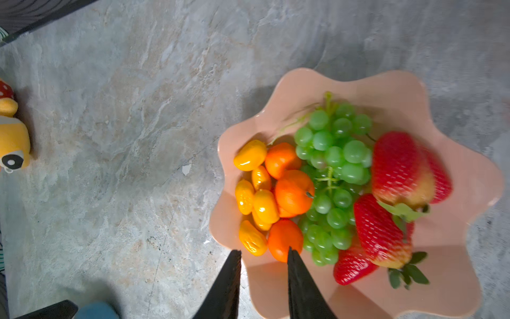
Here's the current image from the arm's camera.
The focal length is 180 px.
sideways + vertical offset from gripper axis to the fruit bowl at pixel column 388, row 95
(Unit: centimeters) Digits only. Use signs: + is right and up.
(+11.9, +6.1)

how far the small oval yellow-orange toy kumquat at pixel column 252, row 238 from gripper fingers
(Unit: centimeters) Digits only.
11.5

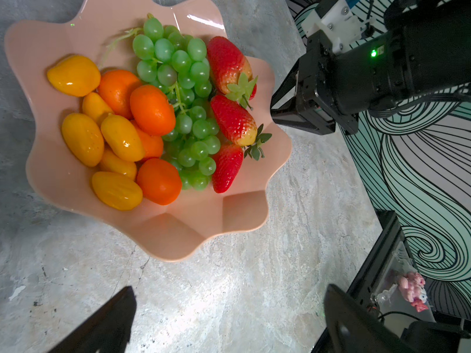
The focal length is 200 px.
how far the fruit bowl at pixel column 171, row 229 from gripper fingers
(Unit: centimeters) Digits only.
9.9

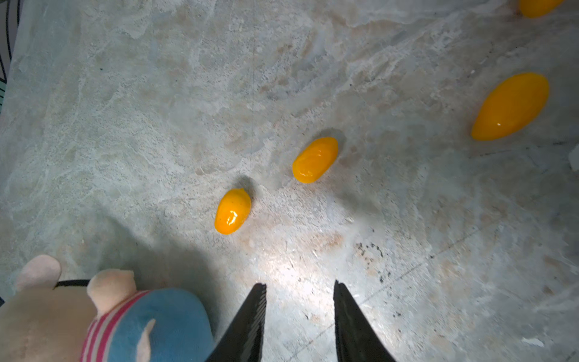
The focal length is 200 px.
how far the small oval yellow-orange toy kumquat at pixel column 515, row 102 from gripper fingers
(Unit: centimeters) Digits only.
15.4

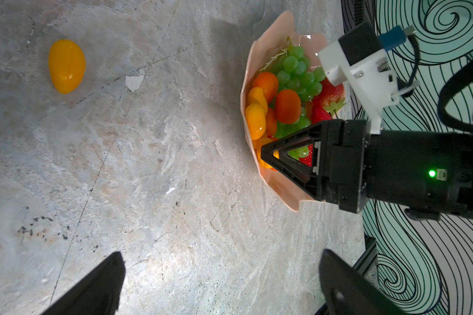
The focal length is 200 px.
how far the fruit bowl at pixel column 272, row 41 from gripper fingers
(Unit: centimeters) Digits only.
26.0

